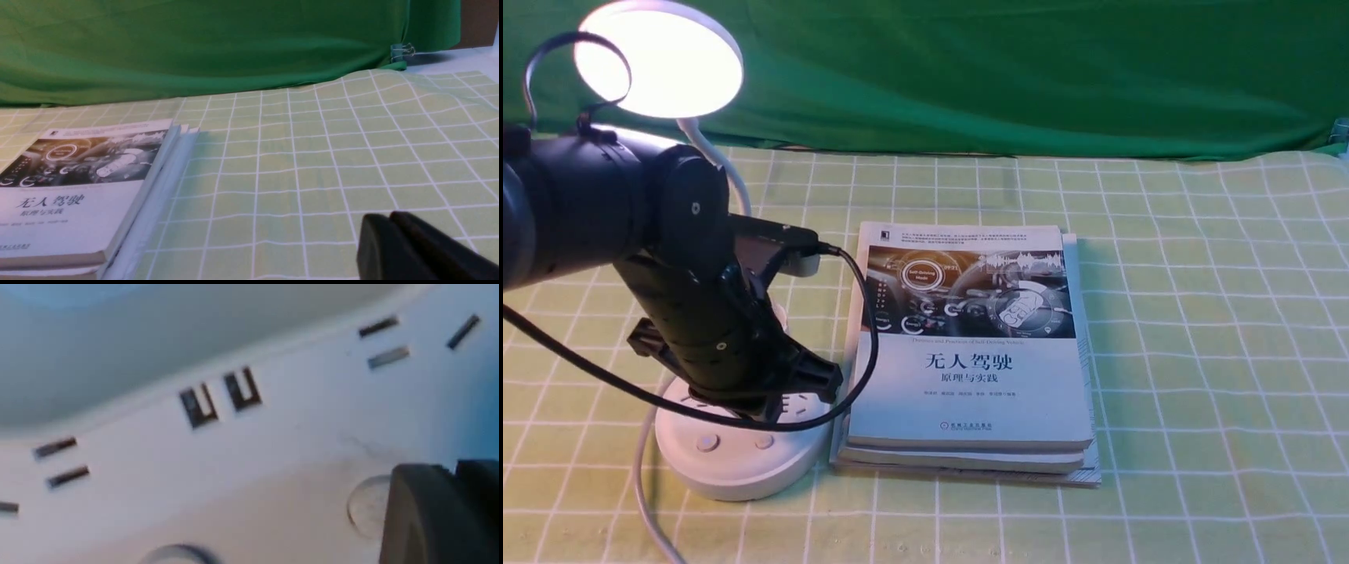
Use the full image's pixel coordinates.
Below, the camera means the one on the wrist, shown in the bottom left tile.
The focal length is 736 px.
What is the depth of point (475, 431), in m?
0.143
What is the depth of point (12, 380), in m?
0.094
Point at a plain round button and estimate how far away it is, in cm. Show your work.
Location: (365, 506)
Opposite edges: (361, 536), (370, 477)
Apparent size = sqrt((370 - 361)^2 + (536 - 477)^2) = 60 px
Real size ≈ 1.2 cm
Depth = focal length * real size / apparent size = 736 * 1.2 / 60 = 14.7 cm
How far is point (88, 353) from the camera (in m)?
0.105
